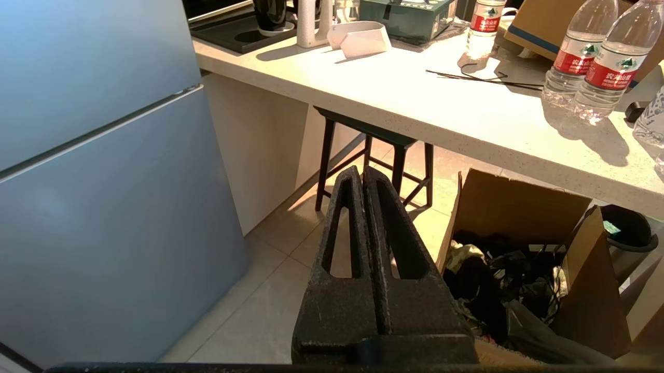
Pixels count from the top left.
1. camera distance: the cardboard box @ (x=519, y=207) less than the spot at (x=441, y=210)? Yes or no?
Yes.
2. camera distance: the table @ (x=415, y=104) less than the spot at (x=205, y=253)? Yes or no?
Yes.
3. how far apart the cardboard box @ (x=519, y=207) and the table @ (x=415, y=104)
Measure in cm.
75.0 cm.
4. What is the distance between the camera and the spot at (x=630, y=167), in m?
0.485 m.
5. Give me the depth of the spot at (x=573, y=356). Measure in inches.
37.7 in.
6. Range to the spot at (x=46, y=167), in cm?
62.2 cm.
